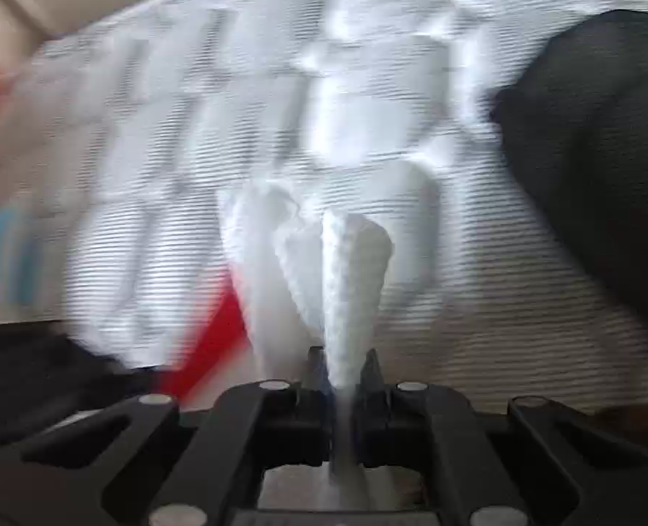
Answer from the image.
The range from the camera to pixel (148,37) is thirty-five centimetres.
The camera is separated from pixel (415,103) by twenty-two centimetres.
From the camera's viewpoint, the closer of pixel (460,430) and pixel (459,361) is pixel (460,430).
